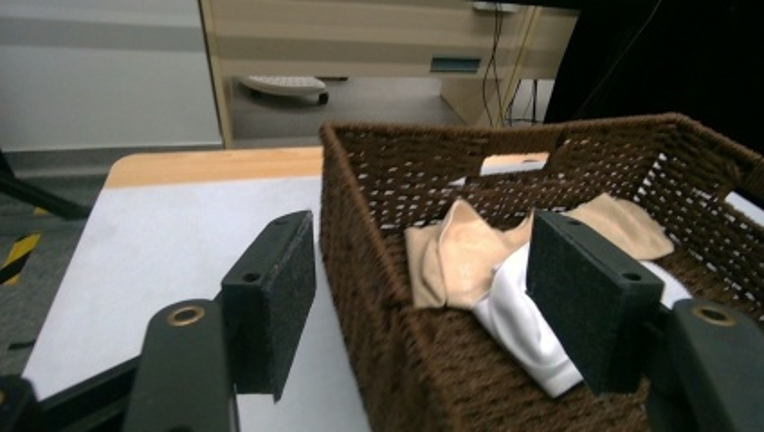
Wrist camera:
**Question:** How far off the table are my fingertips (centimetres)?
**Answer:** 18.8

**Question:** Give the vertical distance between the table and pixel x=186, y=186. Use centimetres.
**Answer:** 0.0

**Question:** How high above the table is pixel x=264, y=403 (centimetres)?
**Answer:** 0.0

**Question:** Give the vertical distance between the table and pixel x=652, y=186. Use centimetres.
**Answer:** 5.1

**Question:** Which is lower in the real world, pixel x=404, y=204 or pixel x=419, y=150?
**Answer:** pixel x=404, y=204

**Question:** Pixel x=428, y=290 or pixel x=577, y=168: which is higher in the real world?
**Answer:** pixel x=577, y=168

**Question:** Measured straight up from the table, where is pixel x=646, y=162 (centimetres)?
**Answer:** 7.4

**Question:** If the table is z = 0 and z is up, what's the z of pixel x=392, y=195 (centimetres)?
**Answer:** 5.8

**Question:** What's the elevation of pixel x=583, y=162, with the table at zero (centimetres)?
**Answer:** 7.8

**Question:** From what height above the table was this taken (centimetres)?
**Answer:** 26.4

